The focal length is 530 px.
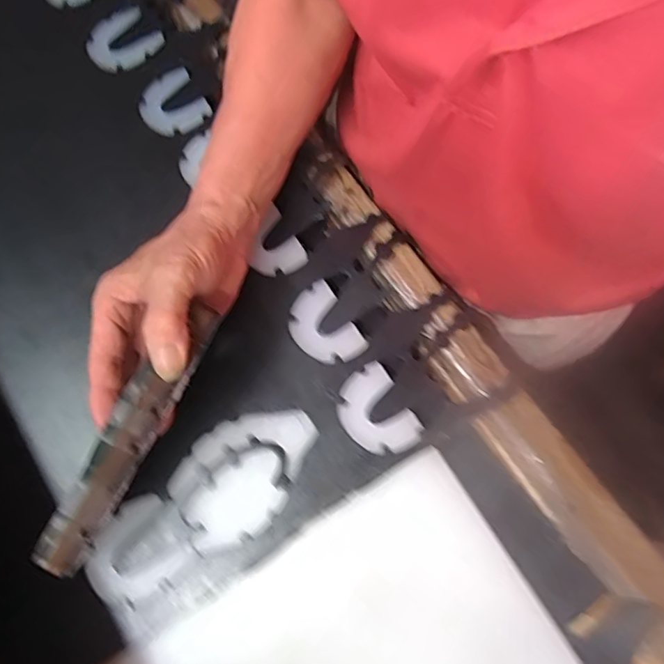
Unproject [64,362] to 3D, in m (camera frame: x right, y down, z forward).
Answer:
(-0.213, 0.024, 0.419)

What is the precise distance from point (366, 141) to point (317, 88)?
0.052m

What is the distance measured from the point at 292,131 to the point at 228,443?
22.9 centimetres

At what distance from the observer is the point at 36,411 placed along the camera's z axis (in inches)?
16.11

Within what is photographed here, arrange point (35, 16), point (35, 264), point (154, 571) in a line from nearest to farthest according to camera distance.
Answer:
point (154, 571) → point (35, 264) → point (35, 16)

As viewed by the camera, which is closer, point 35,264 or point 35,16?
point 35,264

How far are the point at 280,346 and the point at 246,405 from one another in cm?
5.0

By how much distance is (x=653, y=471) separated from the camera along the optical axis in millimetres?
1217

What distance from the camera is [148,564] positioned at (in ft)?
1.161

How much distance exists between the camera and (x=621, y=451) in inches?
48.68

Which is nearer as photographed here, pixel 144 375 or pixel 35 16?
pixel 144 375

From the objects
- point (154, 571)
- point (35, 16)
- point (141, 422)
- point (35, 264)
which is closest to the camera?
point (141, 422)

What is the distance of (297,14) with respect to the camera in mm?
377

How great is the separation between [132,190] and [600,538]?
1.429ft

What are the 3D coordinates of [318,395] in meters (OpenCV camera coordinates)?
(-0.010, 0.046, 0.385)

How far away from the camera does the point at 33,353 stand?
1.342ft

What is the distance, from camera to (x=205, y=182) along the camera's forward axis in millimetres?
358

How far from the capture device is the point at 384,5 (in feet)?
0.888

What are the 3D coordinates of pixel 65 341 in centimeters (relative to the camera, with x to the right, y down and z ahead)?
(-21.3, 0.8, 41.9)

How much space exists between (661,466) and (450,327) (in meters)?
1.088

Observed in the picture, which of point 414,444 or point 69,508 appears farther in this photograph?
point 414,444

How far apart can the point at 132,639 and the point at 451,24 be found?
39.7 centimetres

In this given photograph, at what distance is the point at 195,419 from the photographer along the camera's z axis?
1.245 ft
